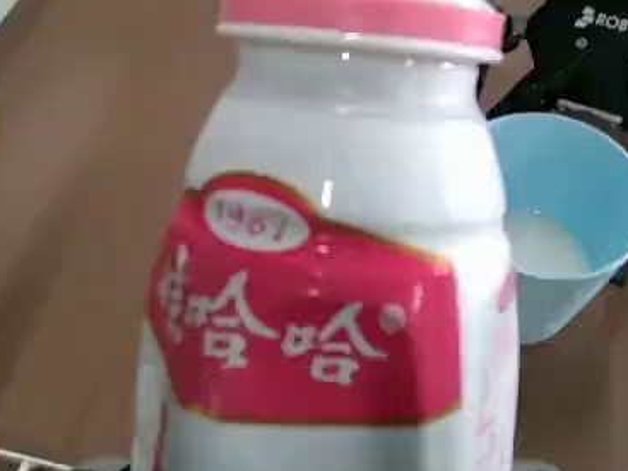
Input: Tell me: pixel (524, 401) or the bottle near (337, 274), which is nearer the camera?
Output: Should be the bottle near (337, 274).
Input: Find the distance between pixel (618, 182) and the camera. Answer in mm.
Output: Roughly 250 millimetres from the viewpoint.
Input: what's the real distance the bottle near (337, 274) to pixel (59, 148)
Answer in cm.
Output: Looks like 34.1 centimetres.
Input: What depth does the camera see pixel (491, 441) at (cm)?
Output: Its depth is about 9.2 centimetres.
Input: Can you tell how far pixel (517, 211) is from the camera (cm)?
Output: Depth: 30.3 centimetres.
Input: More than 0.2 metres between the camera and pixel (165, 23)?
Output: yes
